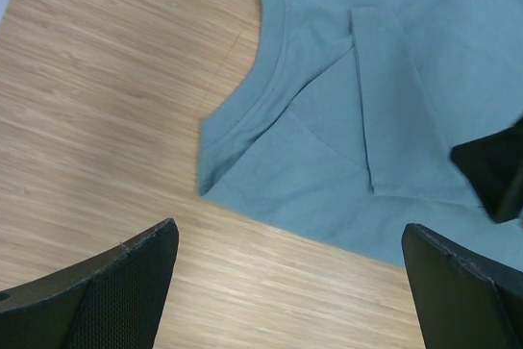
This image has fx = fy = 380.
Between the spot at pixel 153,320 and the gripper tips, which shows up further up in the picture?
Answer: The gripper tips.
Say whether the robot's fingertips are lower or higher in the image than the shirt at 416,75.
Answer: Lower.
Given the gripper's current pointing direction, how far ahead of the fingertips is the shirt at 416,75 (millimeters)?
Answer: 260 mm.
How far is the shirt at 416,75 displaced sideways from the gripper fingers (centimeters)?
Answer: 12.7 cm to the right.
